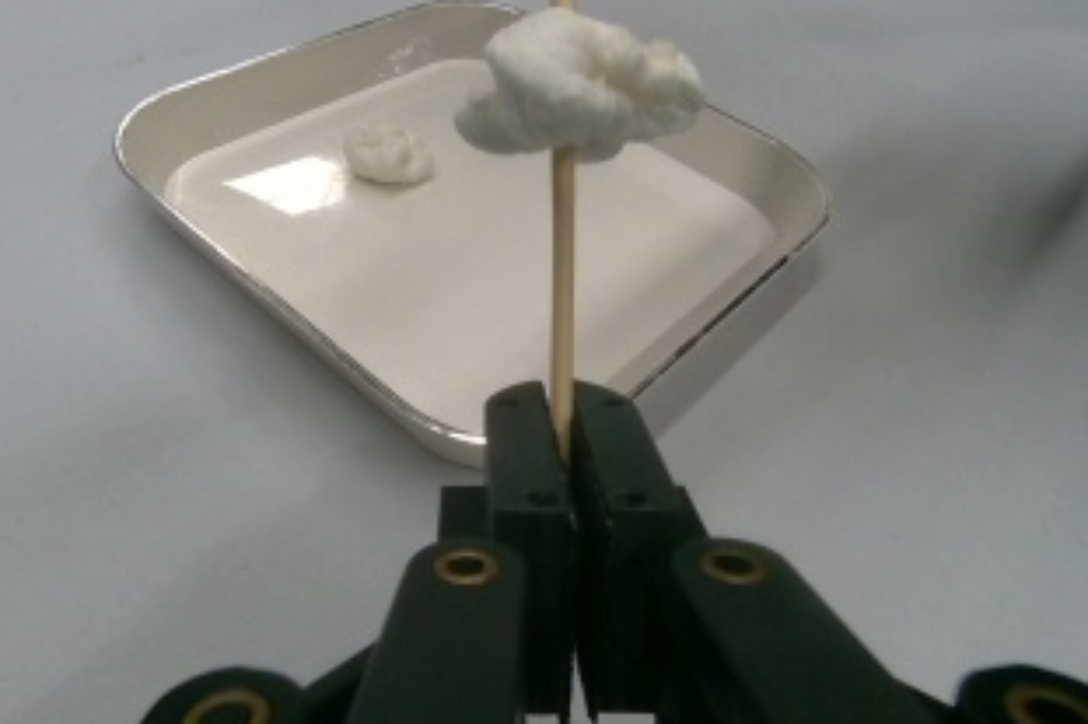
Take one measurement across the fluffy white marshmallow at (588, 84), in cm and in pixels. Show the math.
Physical size ≈ 2.7 cm
Opposite edges: (494, 77), (700, 93)
Size in the image = √((700 - 494)² + (93 - 77)²) = 207 px
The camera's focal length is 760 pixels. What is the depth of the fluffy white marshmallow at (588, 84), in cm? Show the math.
Depth = focal length · physical size / size in the image = 760 · 2.7 / 207 = 9.9 cm
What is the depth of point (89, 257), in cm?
18.8
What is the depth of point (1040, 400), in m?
0.19
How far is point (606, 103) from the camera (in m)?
0.10
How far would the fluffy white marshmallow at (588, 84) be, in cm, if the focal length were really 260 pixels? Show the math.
Depth = focal length · physical size / size in the image = 260 · 2.7 / 207 = 3.4 cm
